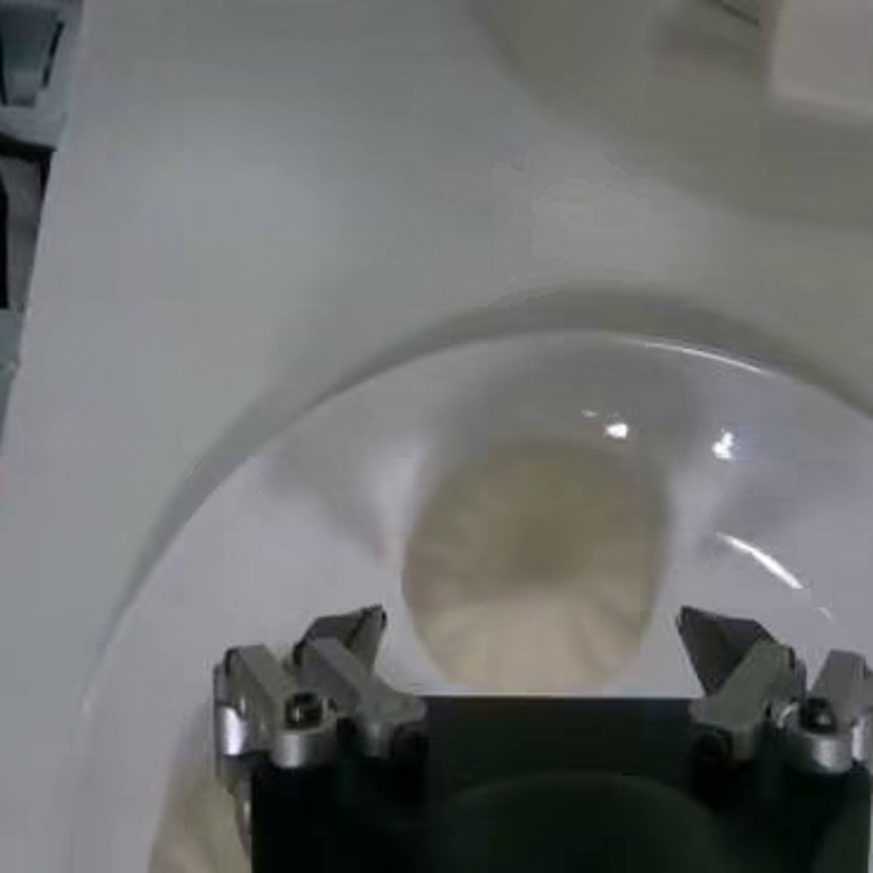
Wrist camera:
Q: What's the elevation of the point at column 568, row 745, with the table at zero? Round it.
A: Its height is 14cm.
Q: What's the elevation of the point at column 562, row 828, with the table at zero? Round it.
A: Its height is 16cm.
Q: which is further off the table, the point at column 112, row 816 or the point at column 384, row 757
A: It's the point at column 384, row 757.
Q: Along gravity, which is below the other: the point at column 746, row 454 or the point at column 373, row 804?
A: It's the point at column 746, row 454.
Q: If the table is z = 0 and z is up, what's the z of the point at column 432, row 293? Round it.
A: Its height is 0cm.
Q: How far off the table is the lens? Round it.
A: The camera is at 27cm.
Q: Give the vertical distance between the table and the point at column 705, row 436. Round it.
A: Its height is 2cm.
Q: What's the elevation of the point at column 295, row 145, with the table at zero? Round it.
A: It's 0cm up.
